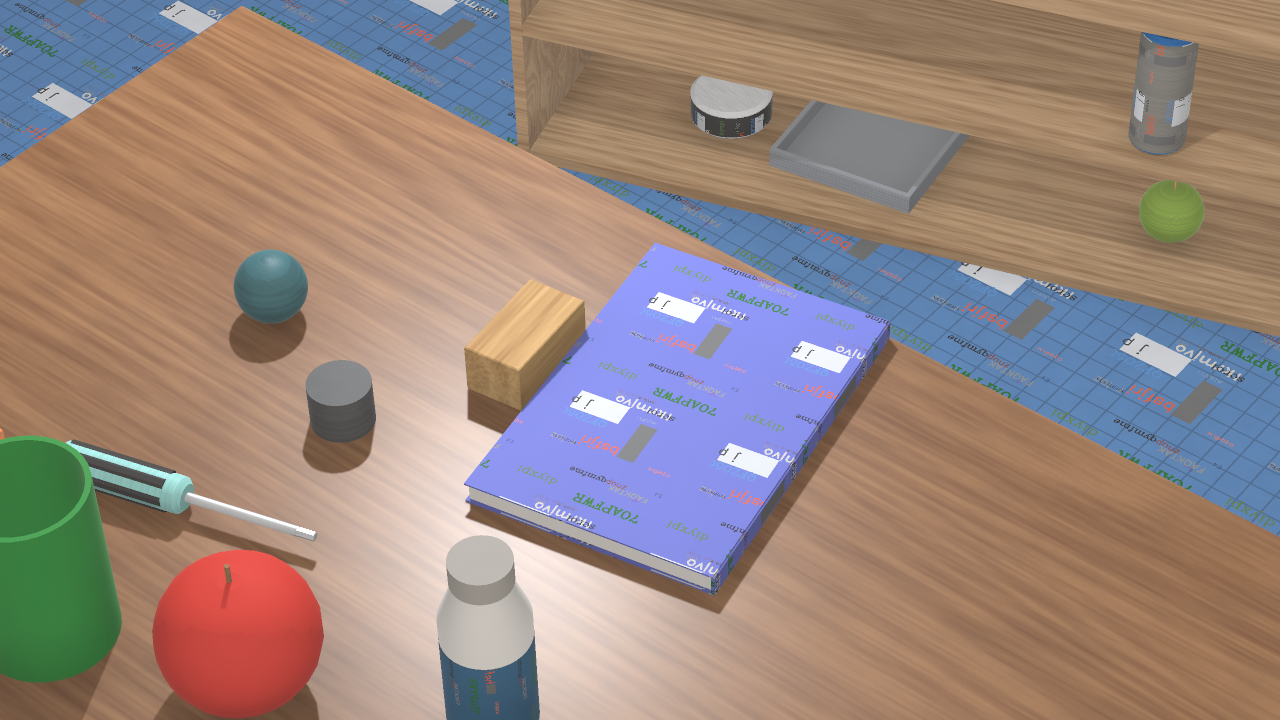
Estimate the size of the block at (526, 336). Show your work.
True size ~ 6.9 cm
Endpoints: (481, 393), (562, 292)
Size in the image = sqrt((562 - 481)**2 + (393 - 292)**2) = 129 px
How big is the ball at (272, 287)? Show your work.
True size ~ 3.9 cm
Endpoints: (237, 270), (303, 303)
Size in the image = sqrt((303 - 237)**2 + (303 - 270)**2) = 74 px
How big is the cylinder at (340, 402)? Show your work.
True size ~ 4.2 cm
Endpoints: (335, 361), (345, 441)
Size in the image = sqrt((345 - 335)**2 + (441 - 361)**2) = 81 px
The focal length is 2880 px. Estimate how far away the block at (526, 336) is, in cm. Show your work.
Distance = focal length * true size / size in the image = 2880 * 6.9 / 129 = 154.0 cm
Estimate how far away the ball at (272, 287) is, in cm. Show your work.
Distance = focal length * true size / size in the image = 2880 * 3.9 / 74 = 151.8 cm
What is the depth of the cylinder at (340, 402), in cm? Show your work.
Distance = focal length * true size / size in the image = 2880 * 4.2 / 81 = 149.3 cm
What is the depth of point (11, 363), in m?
1.540
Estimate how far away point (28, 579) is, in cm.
132.8
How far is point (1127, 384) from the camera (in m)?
2.715
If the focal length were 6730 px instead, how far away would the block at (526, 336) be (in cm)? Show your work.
Distance = focal length * true size / size in the image = 6730 * 6.9 / 129 = 360.0 cm
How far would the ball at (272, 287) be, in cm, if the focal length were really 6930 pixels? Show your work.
Distance = focal length * true size / size in the image = 6930 * 3.9 / 74 = 365.2 cm
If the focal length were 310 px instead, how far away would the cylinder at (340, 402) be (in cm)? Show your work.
Distance = focal length * true size / size in the image = 310 * 4.2 / 81 = 16.1 cm
